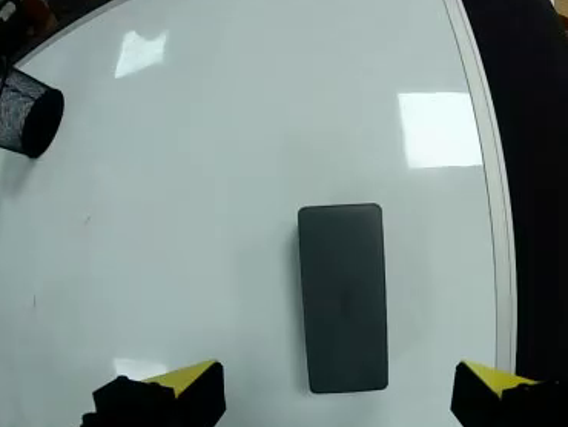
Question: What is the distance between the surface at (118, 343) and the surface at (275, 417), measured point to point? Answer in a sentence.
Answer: The vector from the surface at (118, 343) to the surface at (275, 417) has a length of 148 mm.

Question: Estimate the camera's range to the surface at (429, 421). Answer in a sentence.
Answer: The distance from the camera to the surface at (429, 421) comes out to 183 mm.

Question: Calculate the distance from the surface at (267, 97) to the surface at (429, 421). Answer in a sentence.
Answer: A string stretched from the surface at (267, 97) to the surface at (429, 421) would measure 271 mm.

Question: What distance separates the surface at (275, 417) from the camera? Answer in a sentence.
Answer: The range from the camera to the surface at (275, 417) is 206 mm.

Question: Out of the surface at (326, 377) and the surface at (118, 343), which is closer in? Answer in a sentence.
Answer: When the surface at (326, 377) and the surface at (118, 343) are compared by distance to the camera, the closer is the surface at (326, 377).

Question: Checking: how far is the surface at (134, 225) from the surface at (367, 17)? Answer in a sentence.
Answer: The direct distance between the surface at (134, 225) and the surface at (367, 17) works out to 254 mm.

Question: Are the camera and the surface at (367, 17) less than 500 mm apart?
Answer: yes

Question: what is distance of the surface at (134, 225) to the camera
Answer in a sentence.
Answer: Measured from the camera, the surface at (134, 225) is 246 mm away.

